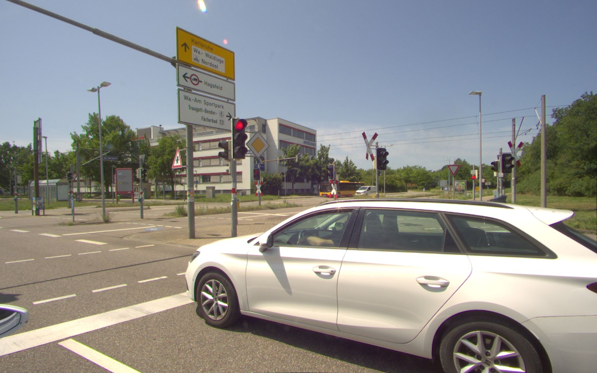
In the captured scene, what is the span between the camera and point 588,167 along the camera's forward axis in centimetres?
3269

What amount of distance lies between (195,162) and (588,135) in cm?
6062

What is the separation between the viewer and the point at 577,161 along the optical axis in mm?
35263

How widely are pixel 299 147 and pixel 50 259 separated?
5309cm

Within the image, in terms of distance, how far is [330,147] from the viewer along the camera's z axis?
67943 millimetres

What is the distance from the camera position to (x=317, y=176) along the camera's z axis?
6565 centimetres

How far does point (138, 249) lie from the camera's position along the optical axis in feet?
27.9

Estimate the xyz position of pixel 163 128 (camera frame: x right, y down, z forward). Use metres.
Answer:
(-32.12, -14.43, 72.41)

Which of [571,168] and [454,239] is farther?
[571,168]

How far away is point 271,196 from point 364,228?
45379mm

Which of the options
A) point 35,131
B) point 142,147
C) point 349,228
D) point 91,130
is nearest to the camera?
point 349,228

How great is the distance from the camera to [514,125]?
88.4ft

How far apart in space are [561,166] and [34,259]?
50.3 m

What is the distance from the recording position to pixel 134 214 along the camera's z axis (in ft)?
69.8

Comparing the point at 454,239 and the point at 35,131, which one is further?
the point at 35,131

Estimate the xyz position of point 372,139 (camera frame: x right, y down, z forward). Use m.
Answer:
(3.31, -2.27, 13.70)

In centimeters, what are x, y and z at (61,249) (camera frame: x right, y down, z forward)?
(-659, 152, 847)

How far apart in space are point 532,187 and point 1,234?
157 feet

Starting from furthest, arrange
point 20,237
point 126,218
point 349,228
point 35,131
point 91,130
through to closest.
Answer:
1. point 91,130
2. point 35,131
3. point 126,218
4. point 20,237
5. point 349,228

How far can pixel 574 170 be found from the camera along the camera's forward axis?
33971 mm

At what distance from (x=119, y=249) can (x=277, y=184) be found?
153 ft

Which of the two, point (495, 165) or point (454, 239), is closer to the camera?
point (454, 239)

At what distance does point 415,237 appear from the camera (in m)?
3.74
